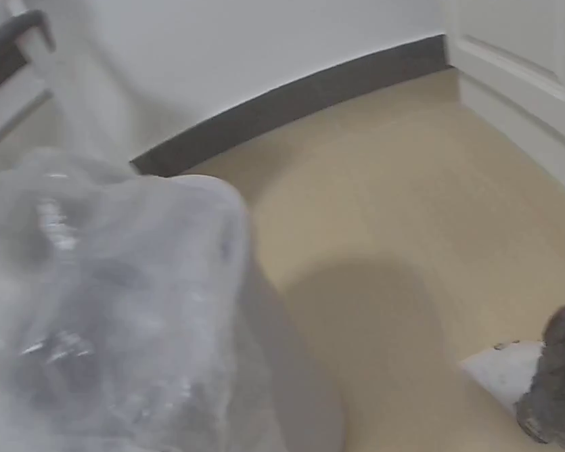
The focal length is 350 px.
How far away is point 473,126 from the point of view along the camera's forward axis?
597 millimetres

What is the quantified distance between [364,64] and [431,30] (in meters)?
0.187

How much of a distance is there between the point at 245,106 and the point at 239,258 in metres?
0.786

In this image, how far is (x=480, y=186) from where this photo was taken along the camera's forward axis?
0.471m

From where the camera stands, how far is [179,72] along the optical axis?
2.683 ft

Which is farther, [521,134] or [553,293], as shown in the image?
[521,134]

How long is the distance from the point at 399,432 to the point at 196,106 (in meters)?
0.831

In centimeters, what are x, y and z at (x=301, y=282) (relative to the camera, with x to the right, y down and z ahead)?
(2.5, 7.6, 47.4)

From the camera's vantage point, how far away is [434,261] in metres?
0.405

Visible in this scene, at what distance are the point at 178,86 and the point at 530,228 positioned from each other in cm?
79.3

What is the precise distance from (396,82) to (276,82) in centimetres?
29.7

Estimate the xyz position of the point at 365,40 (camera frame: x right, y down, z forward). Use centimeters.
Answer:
(17.5, -44.9, 79.9)

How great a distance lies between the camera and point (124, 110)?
854 millimetres

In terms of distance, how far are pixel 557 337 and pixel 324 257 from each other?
0.358 meters

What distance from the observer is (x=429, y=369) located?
12.08 inches

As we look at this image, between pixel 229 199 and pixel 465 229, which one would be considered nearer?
pixel 229 199

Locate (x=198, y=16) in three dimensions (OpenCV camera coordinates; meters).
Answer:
(-0.197, -0.459, 0.749)

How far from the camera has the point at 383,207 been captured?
0.519 meters

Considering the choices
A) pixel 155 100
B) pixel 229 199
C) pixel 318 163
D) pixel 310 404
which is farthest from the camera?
pixel 155 100

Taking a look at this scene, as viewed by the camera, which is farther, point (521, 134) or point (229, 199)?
point (521, 134)

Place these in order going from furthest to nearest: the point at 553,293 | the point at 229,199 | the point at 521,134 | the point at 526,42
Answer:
the point at 521,134
the point at 526,42
the point at 553,293
the point at 229,199

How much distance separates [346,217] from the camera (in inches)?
21.15

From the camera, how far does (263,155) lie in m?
0.822
